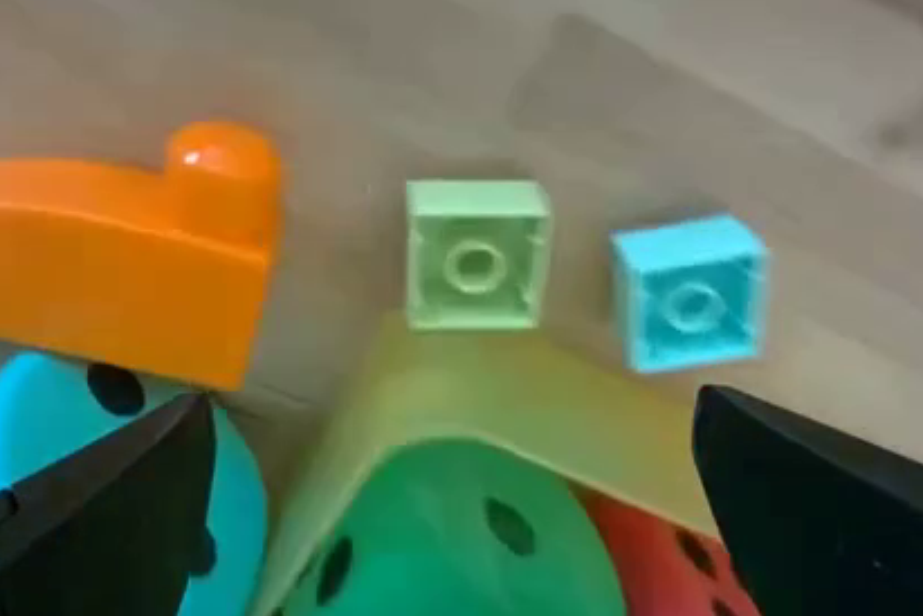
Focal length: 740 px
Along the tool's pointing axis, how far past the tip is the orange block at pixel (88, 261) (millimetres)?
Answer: Approx. 59 mm.
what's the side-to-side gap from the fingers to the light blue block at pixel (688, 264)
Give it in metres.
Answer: 0.058 m to the right.
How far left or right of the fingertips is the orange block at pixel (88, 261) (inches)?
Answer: 3.2 in to the left.
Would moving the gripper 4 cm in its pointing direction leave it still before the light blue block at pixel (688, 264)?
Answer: Yep.
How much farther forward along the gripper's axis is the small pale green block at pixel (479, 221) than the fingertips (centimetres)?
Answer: Approx. 7.2 cm.
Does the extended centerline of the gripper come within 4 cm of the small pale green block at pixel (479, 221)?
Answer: Yep.
